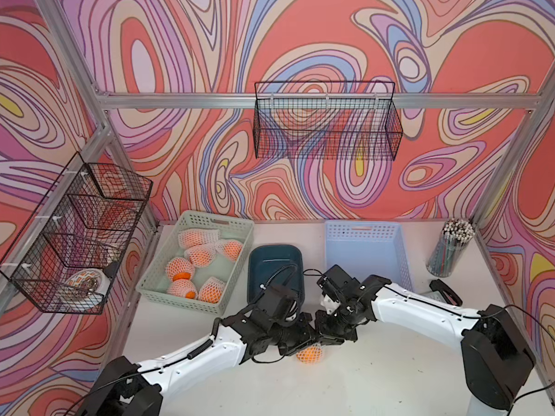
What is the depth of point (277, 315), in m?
0.669
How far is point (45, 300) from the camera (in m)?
0.752
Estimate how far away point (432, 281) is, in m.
1.041
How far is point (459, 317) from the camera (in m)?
0.515
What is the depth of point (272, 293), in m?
0.659
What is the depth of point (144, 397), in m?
0.423
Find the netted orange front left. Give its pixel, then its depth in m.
(183, 288), 0.956 m
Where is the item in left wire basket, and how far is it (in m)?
(92, 280), 0.722 m
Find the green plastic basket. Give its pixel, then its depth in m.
(153, 281), 1.025 m
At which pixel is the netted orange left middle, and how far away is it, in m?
(178, 264), 1.010 m
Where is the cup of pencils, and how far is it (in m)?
(456, 234), 0.940 m
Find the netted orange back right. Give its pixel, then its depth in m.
(230, 248), 1.071 m
